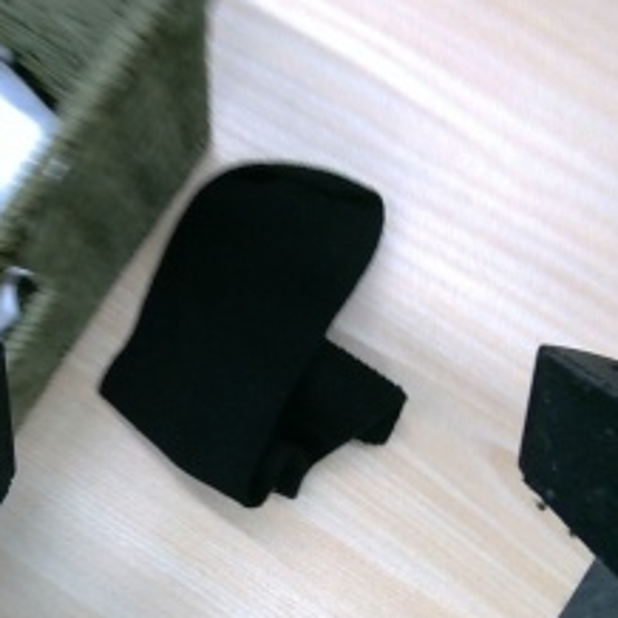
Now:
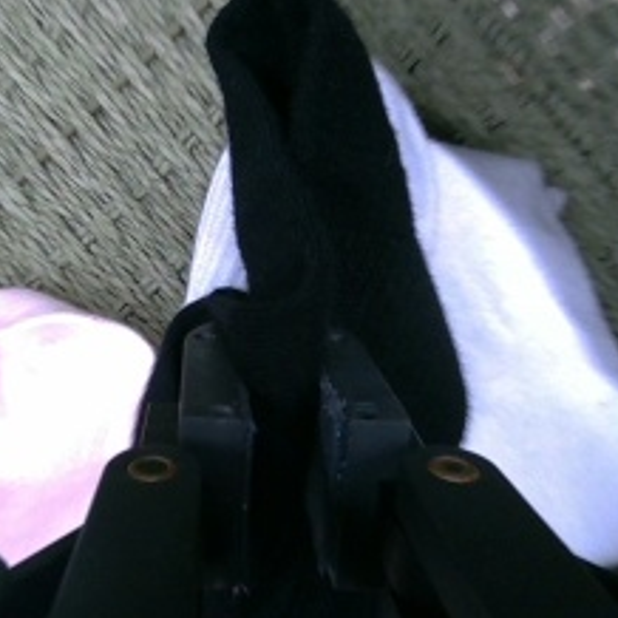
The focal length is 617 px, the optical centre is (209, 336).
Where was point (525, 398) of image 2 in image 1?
[6, 162]
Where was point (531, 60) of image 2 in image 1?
out of view
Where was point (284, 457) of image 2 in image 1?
out of view
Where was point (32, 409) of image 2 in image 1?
out of view
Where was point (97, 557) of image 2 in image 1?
on the gripper
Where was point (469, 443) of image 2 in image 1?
out of view
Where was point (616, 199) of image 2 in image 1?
[54, 46]
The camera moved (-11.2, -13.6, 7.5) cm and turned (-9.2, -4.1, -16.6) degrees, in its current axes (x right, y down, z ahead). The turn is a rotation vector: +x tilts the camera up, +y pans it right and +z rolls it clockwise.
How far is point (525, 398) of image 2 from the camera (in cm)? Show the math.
In image 1: (6, 162)
Lens distortion: small
Corrected for the turn = (6, 162) rotated by (9.2, 4.1, 16.6) degrees = (117, 6)
Shift in x = 117 - 525 = -408 px
Pixels from centre = 117 - 209 = -92 px
Depth = (focal length × move right - pixels from centre × move ahead) / shift = (617 × (-11.2) - (-92) × 7.5) / (-408) = (-6910.4 - (-690)) / (-408) = -6220.4 / (-408) = 15.2 cm
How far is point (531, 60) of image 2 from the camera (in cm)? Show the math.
In image 1: out of view, so can't triangulate
Estimated depth ≈ 15.7 cm
